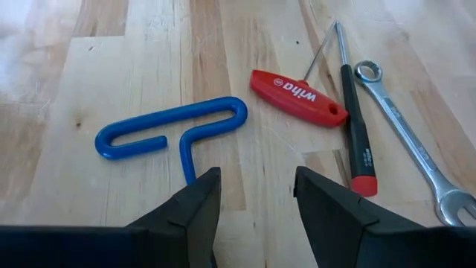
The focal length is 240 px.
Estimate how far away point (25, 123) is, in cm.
16.4
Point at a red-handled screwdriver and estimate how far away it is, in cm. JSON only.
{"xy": [288, 93], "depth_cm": 17.2}
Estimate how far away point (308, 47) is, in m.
0.215
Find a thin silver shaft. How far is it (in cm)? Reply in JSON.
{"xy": [329, 32], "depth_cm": 22.7}
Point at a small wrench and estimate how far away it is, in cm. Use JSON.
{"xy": [455, 199], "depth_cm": 15.4}
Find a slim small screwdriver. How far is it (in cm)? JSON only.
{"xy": [361, 159], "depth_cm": 15.3}
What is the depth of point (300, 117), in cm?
18.0
